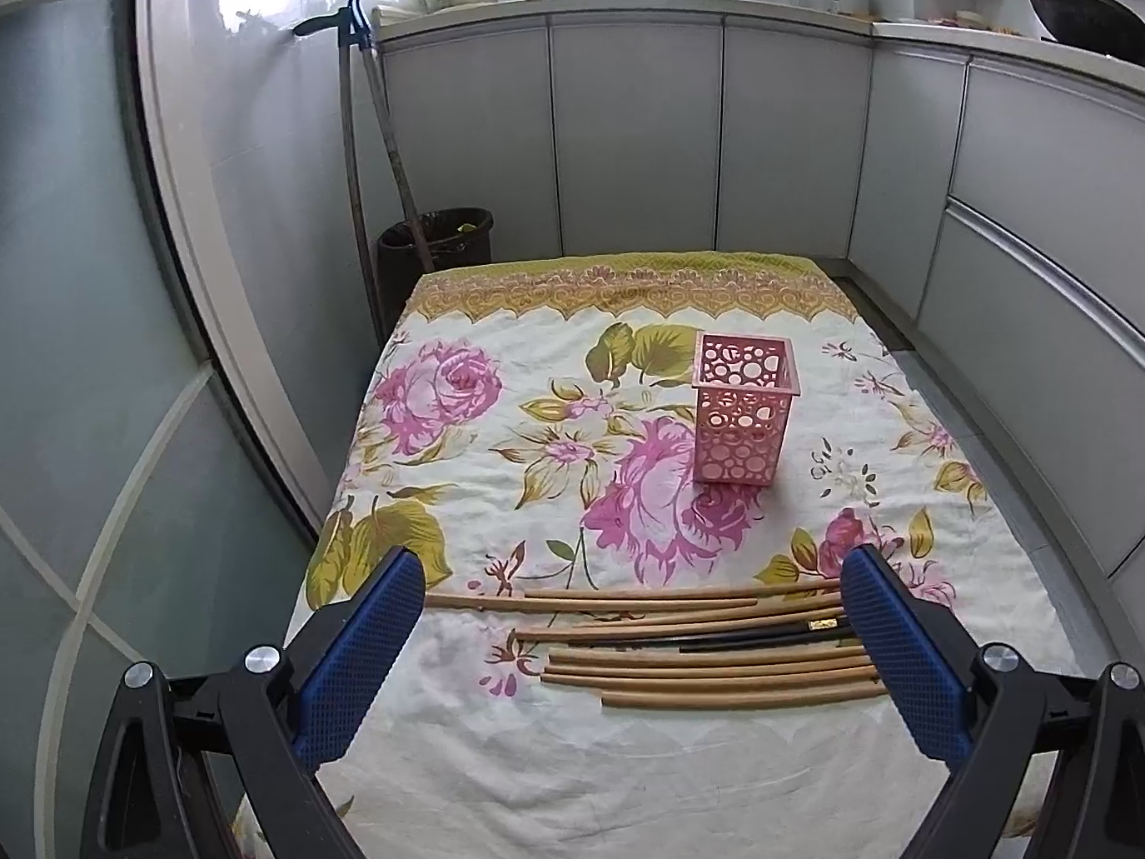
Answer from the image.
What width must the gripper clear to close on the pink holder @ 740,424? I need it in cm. around 6.9 centimeters
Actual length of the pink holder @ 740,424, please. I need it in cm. around 12.2 centimeters
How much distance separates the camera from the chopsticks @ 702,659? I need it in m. around 0.295 meters
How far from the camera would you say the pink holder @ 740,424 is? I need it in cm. around 37.9 centimeters
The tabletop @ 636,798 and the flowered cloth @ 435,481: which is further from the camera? the flowered cloth
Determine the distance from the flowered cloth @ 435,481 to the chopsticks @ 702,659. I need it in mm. around 266 millimeters
